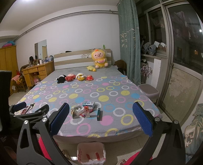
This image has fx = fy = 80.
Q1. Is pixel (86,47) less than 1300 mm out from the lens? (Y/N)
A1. N

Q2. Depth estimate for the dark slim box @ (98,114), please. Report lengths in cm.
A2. 54.1 cm

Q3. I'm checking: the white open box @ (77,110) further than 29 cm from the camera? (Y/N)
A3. Y

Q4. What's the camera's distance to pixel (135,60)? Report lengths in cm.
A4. 127.5 cm

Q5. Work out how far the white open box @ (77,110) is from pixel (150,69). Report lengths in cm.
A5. 132.4 cm

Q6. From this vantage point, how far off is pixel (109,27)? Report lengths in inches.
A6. 73.9 in

